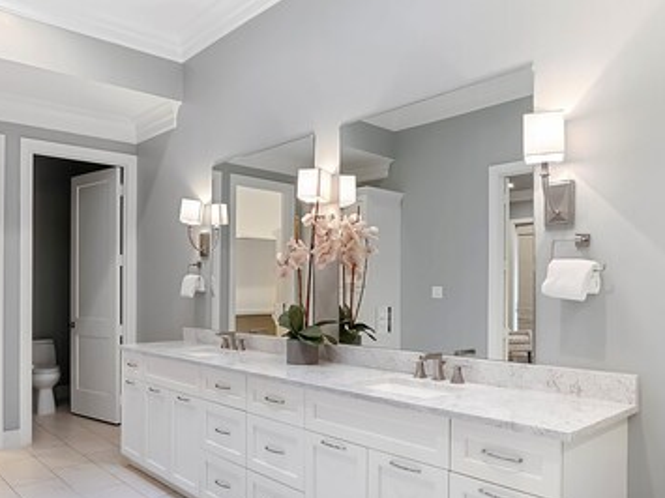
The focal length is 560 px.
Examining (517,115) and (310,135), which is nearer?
(517,115)

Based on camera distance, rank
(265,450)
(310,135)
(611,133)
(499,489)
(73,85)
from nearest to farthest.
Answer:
(499,489) < (611,133) < (265,450) < (310,135) < (73,85)

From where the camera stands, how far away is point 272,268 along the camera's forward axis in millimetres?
3518

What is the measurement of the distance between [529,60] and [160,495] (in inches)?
123

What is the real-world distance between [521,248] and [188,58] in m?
3.26

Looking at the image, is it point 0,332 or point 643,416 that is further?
point 0,332

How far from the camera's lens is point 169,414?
11.1 ft

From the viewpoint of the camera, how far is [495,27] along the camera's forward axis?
8.08 ft

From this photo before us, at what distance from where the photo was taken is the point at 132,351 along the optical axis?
382 cm

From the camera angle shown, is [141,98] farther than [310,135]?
Yes

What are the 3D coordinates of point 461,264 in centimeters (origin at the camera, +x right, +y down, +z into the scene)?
(58, 8, 253)

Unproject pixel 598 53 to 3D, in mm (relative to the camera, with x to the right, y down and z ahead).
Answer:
(989, -724, 2145)

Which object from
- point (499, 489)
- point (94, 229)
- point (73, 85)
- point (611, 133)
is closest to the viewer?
point (499, 489)

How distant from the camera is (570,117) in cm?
221

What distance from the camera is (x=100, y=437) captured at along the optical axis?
4635mm

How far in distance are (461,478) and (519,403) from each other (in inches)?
13.7

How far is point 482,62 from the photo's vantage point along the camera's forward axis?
2.51 meters

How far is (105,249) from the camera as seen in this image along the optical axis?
5.10 m

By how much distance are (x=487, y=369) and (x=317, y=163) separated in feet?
5.10

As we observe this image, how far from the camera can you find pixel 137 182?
16.7 feet

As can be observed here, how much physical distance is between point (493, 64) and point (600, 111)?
0.53 m

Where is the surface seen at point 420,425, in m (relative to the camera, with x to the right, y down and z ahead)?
(0.31, 0.64, 1.97)

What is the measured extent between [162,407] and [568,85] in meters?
2.87
